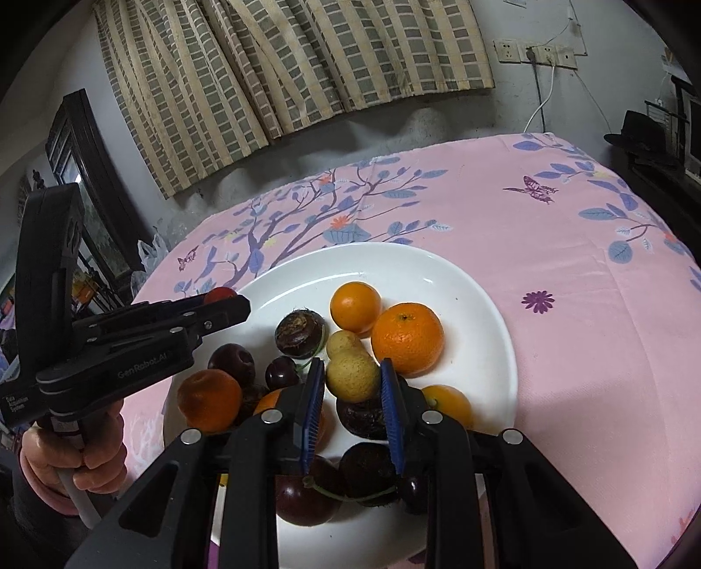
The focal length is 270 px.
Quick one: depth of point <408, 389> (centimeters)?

9.9

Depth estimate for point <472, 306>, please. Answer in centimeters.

16.3

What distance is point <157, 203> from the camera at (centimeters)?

113.5

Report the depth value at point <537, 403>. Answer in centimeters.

12.1

